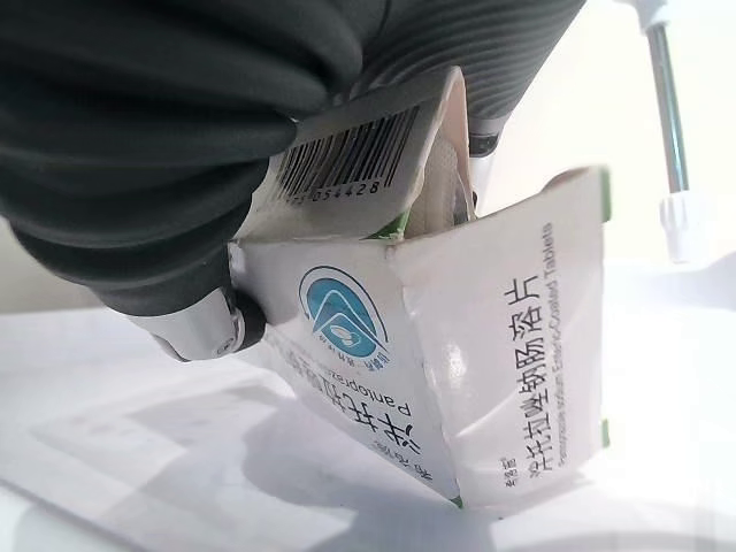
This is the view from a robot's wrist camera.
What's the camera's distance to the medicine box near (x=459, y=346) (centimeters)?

5.7cm

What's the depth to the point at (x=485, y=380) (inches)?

2.4in

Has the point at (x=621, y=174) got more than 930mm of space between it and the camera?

no

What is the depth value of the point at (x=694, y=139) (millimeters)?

464mm

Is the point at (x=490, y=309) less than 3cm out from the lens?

no

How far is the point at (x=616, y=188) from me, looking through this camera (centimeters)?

51.0cm

